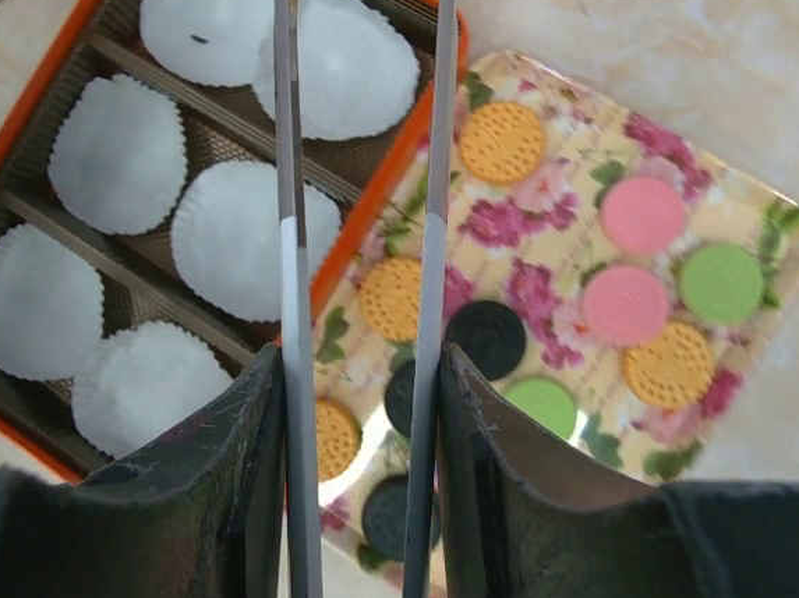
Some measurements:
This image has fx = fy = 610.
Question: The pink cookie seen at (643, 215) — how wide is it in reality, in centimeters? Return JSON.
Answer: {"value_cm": 4.3}

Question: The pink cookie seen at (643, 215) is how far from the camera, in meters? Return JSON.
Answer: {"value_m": 0.336}

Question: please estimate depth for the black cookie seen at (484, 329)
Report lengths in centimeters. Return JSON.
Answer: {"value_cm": 33.5}

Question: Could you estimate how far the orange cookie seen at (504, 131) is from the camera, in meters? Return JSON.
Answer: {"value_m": 0.343}

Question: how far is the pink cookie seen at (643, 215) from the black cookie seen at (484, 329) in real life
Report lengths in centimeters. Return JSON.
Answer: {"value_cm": 11.0}

